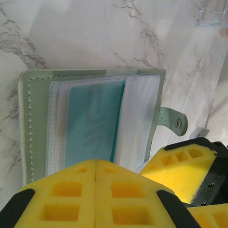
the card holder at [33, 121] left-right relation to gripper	left
